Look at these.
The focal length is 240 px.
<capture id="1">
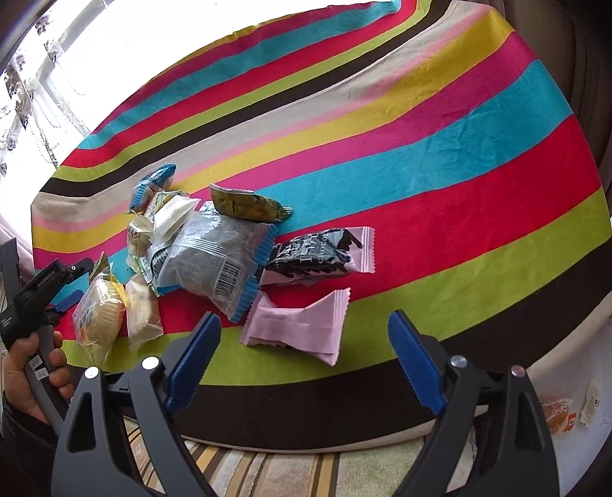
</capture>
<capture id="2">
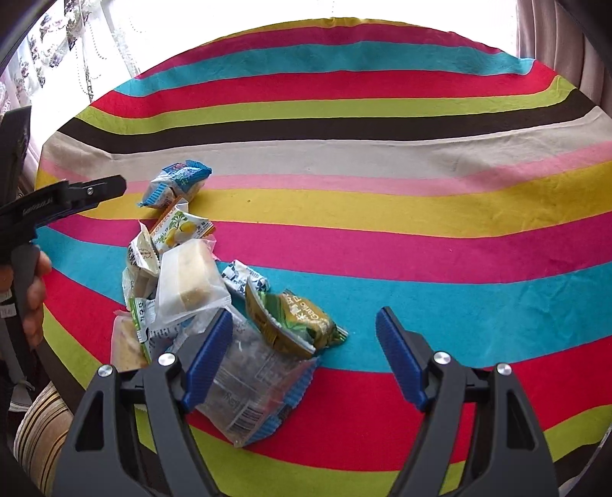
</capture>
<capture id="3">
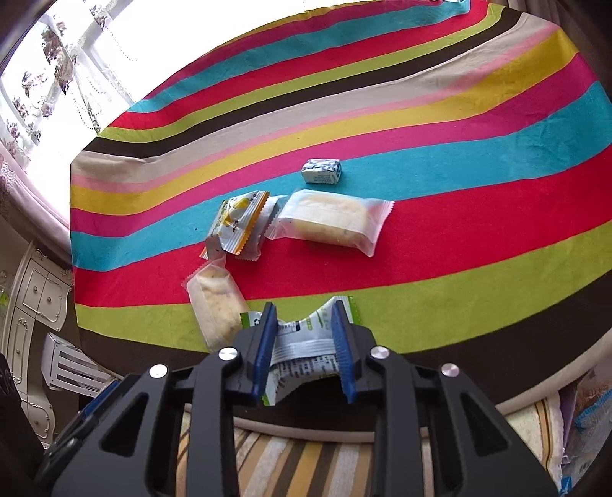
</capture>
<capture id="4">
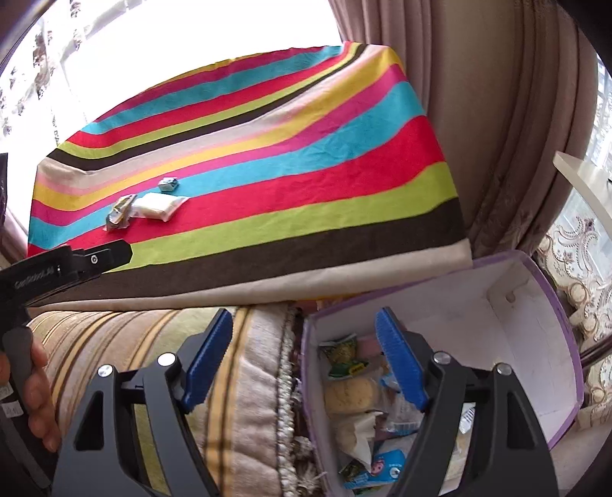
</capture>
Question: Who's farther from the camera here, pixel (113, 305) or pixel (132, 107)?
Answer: Pixel (132, 107)

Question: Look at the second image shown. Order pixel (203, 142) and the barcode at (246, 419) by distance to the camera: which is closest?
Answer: The barcode at (246, 419)

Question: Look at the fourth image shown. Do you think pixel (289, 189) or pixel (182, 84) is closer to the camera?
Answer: Pixel (289, 189)

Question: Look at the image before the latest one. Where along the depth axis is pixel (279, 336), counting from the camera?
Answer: Around 0.12 m

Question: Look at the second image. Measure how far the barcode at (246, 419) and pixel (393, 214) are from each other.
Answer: Around 0.19 m

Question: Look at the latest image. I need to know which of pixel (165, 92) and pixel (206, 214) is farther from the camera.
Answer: Pixel (165, 92)

